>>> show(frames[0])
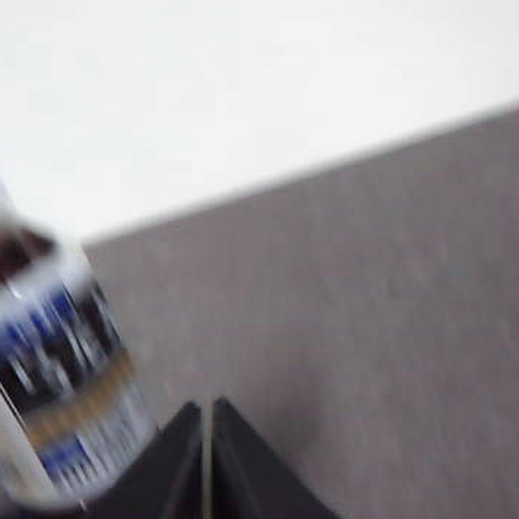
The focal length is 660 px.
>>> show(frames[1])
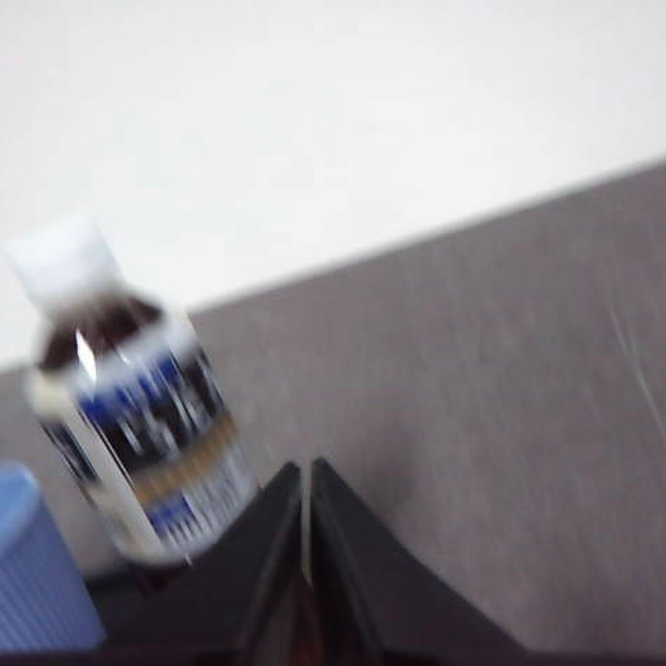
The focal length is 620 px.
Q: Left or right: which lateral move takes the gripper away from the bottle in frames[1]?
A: right
